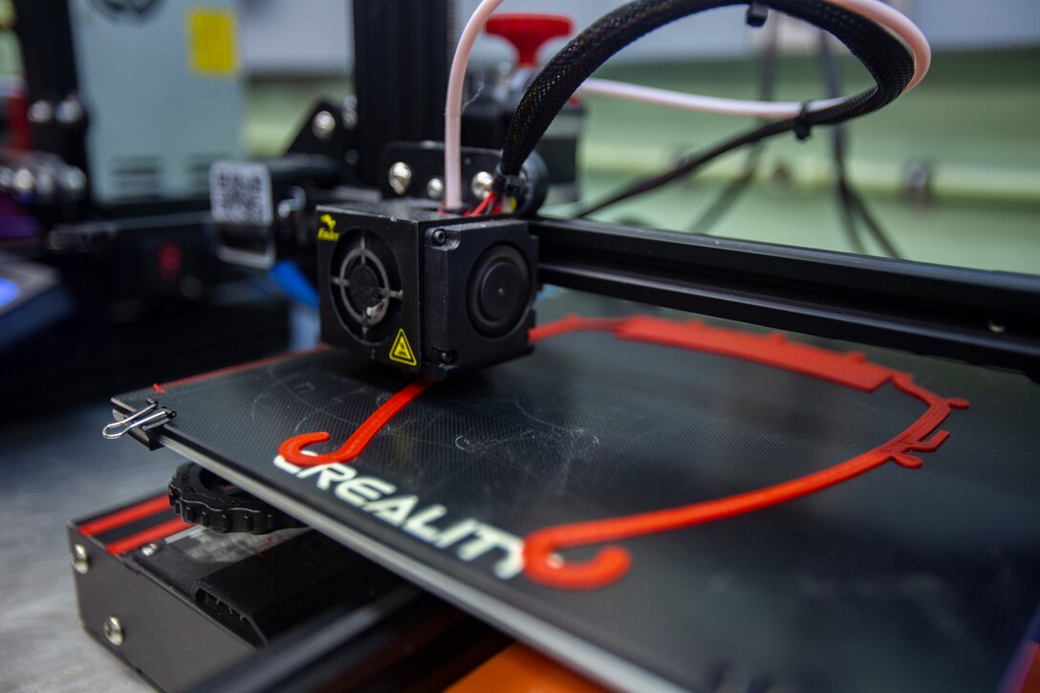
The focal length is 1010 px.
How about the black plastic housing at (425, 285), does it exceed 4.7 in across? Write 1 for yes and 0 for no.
0
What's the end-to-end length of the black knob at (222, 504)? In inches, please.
1.5
